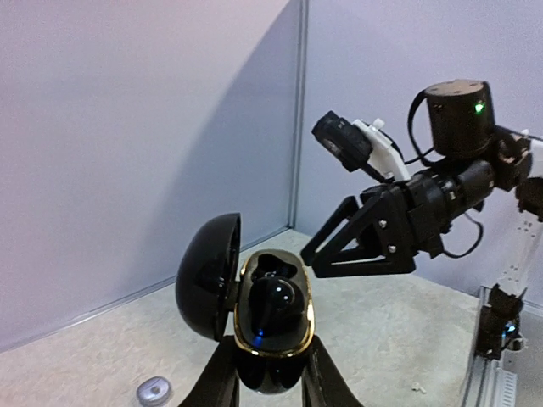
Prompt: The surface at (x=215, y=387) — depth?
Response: 63 mm

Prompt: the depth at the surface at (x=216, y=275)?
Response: 76 mm

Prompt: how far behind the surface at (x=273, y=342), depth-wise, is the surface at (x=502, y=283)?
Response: 403 mm

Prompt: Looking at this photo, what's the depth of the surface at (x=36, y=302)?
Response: 463 mm

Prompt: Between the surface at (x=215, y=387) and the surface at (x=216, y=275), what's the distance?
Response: 31 mm

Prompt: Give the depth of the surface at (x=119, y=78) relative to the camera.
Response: 515 mm

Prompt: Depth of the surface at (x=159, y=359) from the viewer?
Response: 471 mm

